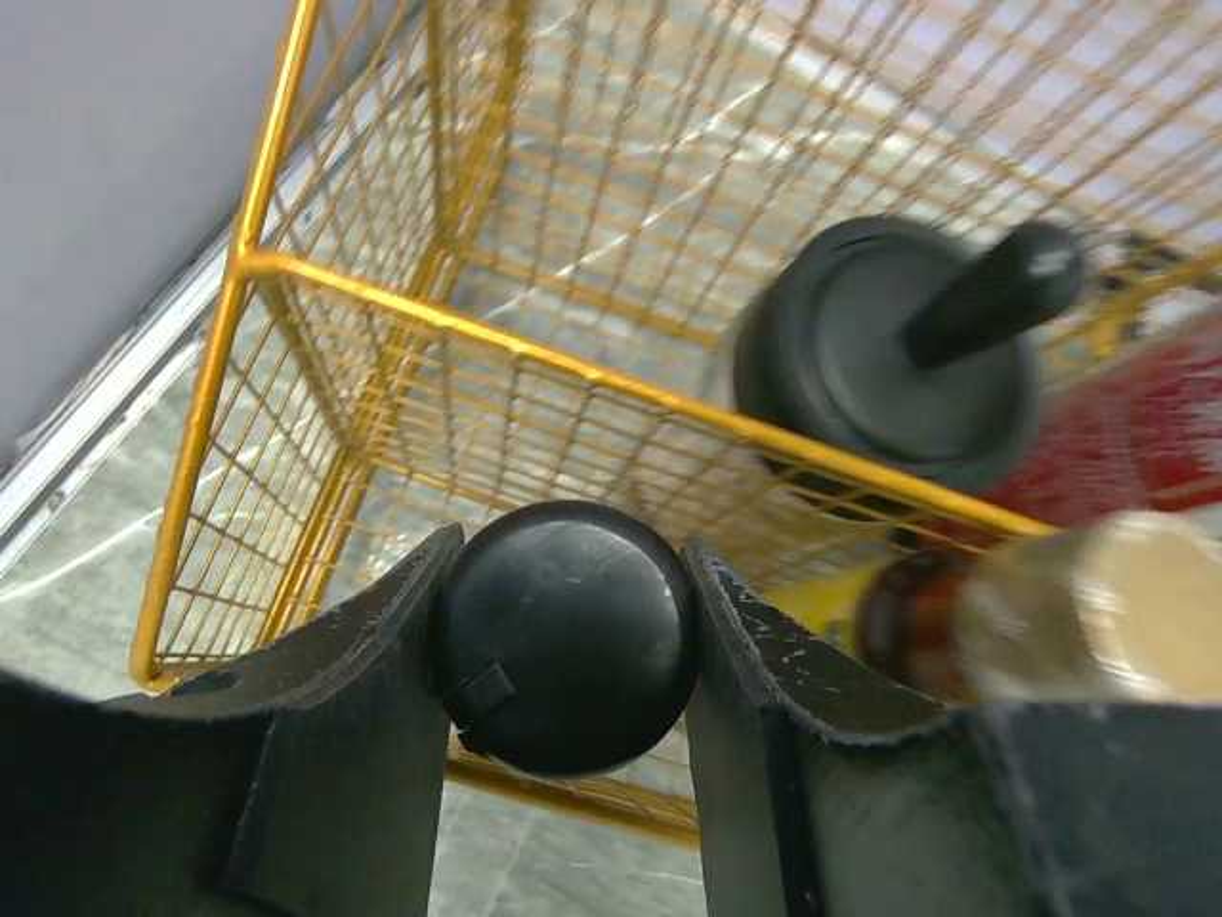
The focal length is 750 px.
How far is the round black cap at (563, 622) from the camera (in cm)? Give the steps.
True size ≈ 4.0 cm
Opposite edges: (563, 501), (563, 776)
Size in pixels = 776 - 501 = 275 px
Distance = focal length · true size / size in pixels = 750 · 4.0 / 275 = 10.9 cm
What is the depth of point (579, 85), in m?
0.32
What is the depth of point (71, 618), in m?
0.24
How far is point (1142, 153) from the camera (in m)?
0.34
